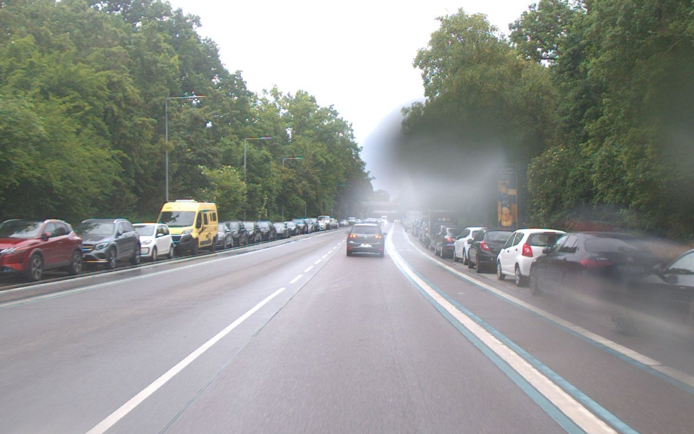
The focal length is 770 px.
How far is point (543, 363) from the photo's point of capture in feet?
28.5

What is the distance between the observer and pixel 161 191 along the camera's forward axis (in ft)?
153

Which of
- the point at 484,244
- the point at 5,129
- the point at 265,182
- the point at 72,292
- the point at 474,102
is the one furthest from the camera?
the point at 265,182

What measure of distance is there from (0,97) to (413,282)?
57.7 feet

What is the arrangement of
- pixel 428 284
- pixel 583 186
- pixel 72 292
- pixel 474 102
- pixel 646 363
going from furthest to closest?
pixel 474 102 → pixel 583 186 → pixel 428 284 → pixel 72 292 → pixel 646 363

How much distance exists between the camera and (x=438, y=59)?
150 feet

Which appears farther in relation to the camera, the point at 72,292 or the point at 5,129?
the point at 5,129

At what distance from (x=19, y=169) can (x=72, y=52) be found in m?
13.5

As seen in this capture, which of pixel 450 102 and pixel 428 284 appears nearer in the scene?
pixel 428 284

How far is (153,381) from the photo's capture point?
7.47 m

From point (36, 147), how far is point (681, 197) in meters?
24.1

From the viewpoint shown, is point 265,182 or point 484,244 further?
point 265,182

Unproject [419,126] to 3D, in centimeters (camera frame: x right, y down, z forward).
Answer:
(409, -487, 4328)

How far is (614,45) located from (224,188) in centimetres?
3832

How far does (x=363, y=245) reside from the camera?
3389 cm

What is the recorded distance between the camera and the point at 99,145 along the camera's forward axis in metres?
34.5

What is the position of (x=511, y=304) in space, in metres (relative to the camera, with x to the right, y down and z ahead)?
(3.28, 1.65, 15.26)

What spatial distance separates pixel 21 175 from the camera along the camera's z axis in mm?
27761

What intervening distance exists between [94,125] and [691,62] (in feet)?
79.8

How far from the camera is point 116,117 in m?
37.5

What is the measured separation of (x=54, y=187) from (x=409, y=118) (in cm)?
1994

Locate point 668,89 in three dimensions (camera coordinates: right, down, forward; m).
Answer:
(11.24, -4.26, 26.73)

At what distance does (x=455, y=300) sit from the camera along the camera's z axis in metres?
15.6
